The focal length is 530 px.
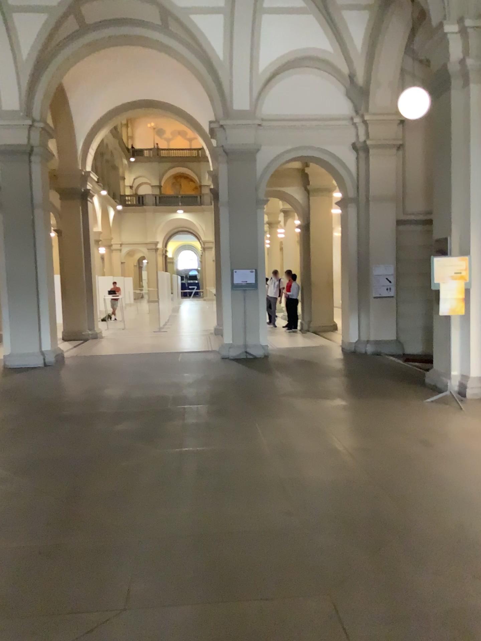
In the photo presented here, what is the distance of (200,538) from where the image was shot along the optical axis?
3.28 m

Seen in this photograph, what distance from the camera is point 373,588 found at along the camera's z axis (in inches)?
107

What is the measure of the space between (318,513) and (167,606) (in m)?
1.32

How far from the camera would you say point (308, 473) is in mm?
4320

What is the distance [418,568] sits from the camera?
288 cm

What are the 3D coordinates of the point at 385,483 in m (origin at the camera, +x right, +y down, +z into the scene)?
(1.12, 1.29, 4.05)

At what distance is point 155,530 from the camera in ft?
11.1

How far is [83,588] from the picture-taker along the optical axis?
2783mm

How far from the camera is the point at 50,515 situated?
365 centimetres

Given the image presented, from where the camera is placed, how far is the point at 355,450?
481 cm

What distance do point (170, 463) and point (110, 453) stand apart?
0.64 m

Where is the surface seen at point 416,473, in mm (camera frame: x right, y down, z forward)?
(1405, 1273, 4227)

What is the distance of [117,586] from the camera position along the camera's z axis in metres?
2.79

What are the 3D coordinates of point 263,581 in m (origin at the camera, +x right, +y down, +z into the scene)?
(0.12, 1.41, 2.81)
